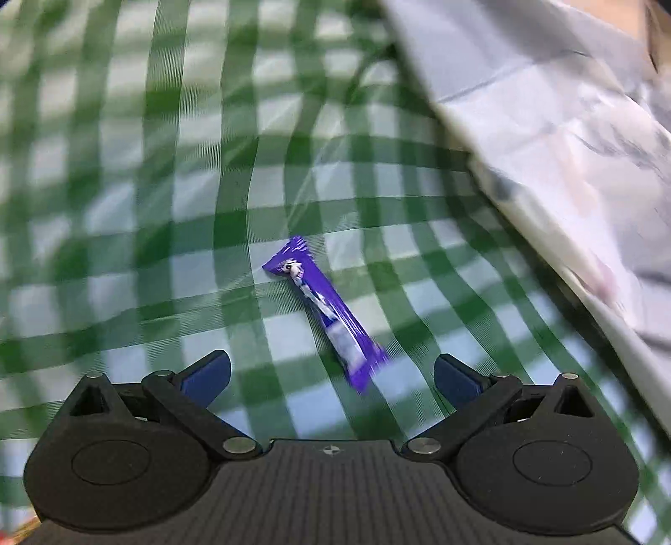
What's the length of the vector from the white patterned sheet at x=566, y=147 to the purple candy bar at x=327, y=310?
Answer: Roughly 319 mm
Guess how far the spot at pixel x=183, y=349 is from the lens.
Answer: Roughly 191 mm
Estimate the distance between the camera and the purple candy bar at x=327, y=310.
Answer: Roughly 208 mm
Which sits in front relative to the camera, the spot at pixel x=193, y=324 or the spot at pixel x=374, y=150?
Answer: The spot at pixel x=193, y=324
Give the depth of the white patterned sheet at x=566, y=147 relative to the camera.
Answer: Roughly 256 mm
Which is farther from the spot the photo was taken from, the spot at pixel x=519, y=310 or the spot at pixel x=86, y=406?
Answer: The spot at pixel x=519, y=310
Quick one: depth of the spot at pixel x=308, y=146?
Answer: Roughly 229 mm
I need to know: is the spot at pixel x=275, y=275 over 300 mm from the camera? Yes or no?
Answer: No
